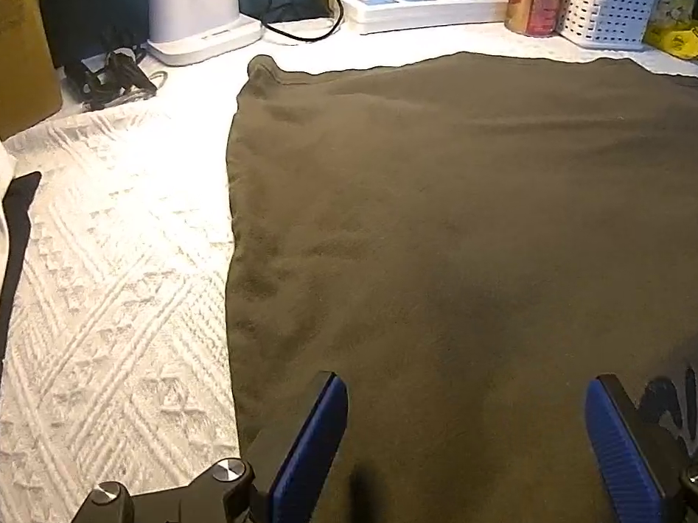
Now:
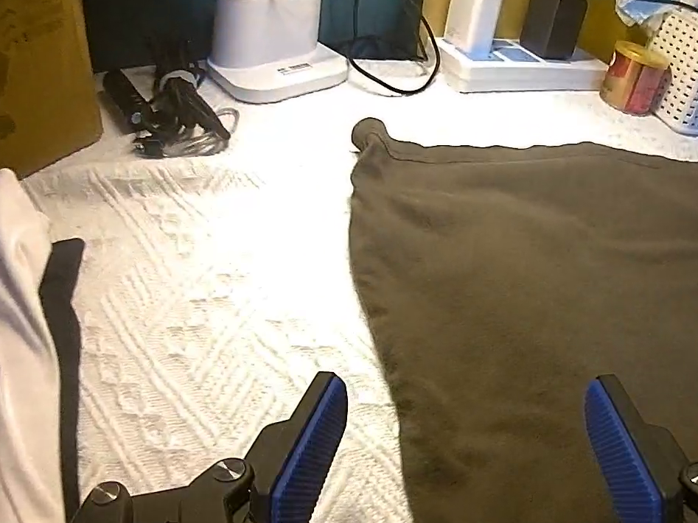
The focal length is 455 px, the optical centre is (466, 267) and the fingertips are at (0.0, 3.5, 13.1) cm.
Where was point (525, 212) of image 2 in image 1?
[406, 118]
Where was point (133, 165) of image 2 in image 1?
[80, 117]
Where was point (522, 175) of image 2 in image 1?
[400, 86]
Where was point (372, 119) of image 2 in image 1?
[262, 55]
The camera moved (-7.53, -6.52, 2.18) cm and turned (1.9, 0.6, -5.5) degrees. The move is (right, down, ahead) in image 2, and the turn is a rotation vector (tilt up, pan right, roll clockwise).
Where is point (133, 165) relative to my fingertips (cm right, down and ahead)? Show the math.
In image 1: (80, 117)
Lens distortion: too large to triangulate
Depth ~ 19.1 cm
Right of the camera ~ -17.9 cm
Down from the camera ~ -5.5 cm
Offset = (right, down, depth) - fingertips = (-17.9, -5.5, 19.1) - (0.0, 3.5, 13.1) = (-17.9, -9.0, 6.0) cm
Would the fingertips close on that exact spot? no
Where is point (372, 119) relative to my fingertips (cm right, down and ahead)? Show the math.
In image 1: (262, 55)
Lens distortion: too large to triangulate
Depth ~ 24.8 cm
Right of the camera ~ -5.4 cm
Down from the camera ~ -8.5 cm
Offset = (right, down, depth) - fingertips = (-5.4, -8.5, 24.8) - (0.0, 3.5, 13.1) = (-5.4, -12.0, 11.7) cm
Would the fingertips close on that exact spot? no
